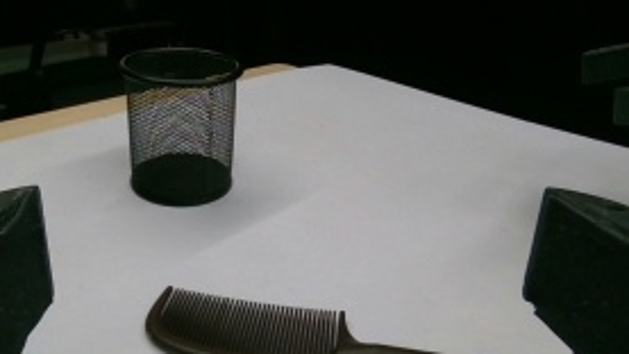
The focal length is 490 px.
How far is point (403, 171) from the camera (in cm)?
45.9
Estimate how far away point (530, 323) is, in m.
0.291
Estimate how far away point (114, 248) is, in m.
0.326
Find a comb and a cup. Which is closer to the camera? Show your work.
Comb: at (228, 334), depth ≈ 26.1 cm
Cup: at (173, 121), depth ≈ 34.2 cm
Comparison: 26.1 < 34.2
Closer to the camera: comb
